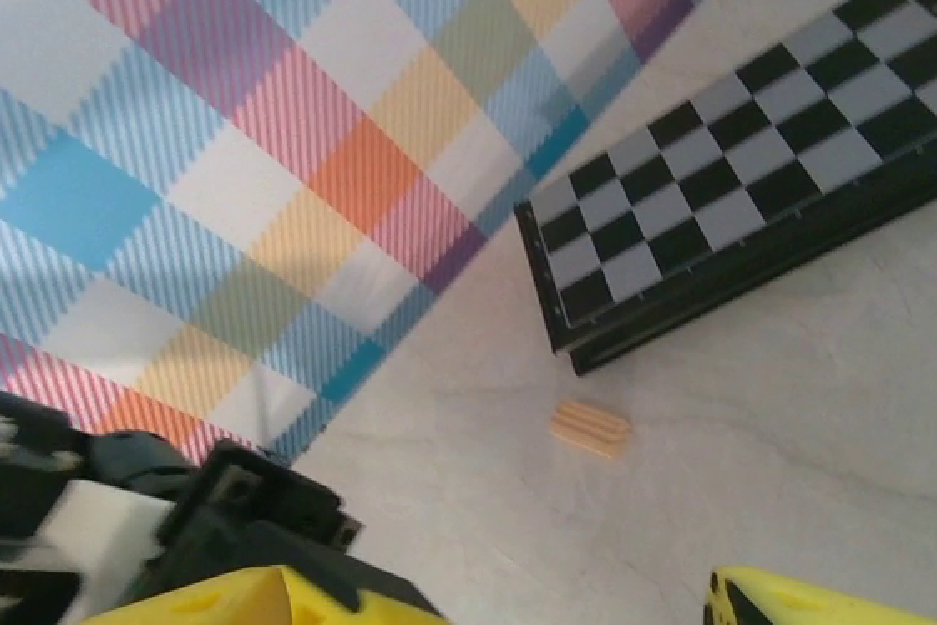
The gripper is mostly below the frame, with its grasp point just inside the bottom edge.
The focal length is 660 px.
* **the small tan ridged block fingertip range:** 411mm.
